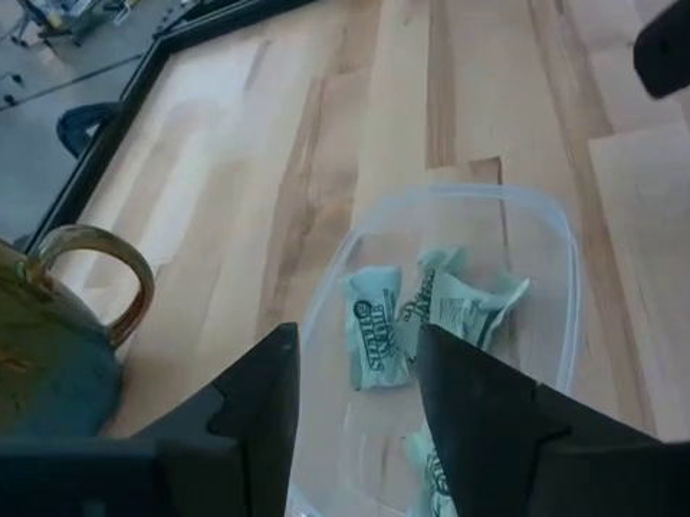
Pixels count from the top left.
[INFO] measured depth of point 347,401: 22 cm.
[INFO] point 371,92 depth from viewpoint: 35 cm.
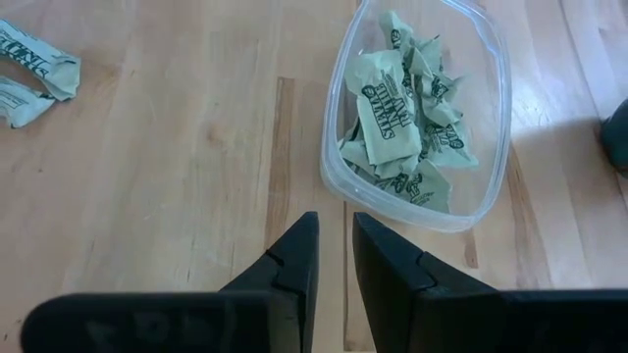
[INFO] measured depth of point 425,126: 19 cm.
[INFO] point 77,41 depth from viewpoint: 17 cm.
